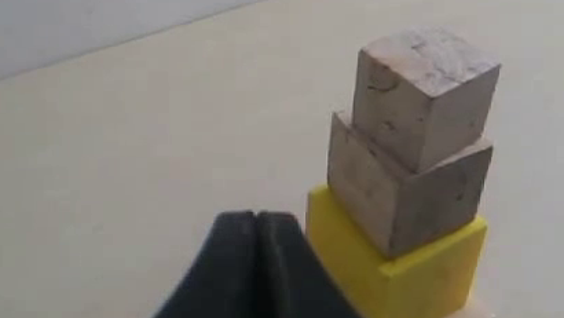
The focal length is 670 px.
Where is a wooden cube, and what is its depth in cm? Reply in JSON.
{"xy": [424, 84], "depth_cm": 25.6}
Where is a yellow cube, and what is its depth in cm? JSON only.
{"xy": [402, 295], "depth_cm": 30.9}
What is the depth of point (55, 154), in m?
0.568
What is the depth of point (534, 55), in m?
0.667
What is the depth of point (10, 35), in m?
0.635
